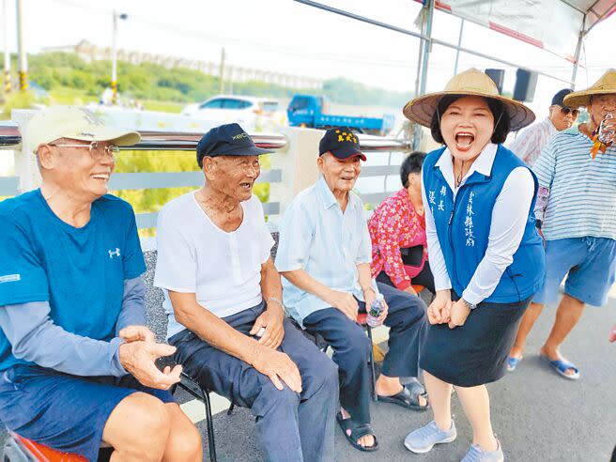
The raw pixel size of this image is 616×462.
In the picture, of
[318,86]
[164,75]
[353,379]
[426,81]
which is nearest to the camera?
[353,379]

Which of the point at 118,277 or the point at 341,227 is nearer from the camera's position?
the point at 118,277

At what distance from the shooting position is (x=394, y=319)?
2.66m

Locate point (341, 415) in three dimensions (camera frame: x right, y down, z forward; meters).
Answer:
(0.18, 1.00, 2.48)

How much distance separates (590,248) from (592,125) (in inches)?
30.6

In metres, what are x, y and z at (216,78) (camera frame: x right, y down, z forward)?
(-10.31, -17.19, 51.66)

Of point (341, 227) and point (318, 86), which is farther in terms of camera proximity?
point (318, 86)

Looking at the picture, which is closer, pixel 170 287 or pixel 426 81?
pixel 170 287

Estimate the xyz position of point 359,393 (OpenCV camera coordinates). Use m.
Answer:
(0.25, 0.81, 2.28)

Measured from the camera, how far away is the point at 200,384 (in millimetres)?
1915

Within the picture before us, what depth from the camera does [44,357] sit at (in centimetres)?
137

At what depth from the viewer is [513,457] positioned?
238 cm

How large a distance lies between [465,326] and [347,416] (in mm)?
873

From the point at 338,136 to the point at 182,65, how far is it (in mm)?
53685

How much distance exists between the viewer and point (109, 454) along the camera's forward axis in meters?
1.68

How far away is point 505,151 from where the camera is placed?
1.83m

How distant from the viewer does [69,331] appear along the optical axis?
4.94 feet

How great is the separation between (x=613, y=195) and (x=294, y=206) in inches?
74.8

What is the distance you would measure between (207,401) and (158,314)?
0.80 metres

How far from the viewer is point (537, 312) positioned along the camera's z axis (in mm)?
3203

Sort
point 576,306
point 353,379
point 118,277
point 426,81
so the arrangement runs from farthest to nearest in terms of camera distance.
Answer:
point 426,81 > point 576,306 > point 353,379 > point 118,277

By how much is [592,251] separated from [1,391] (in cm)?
315

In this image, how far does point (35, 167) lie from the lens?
2.01m
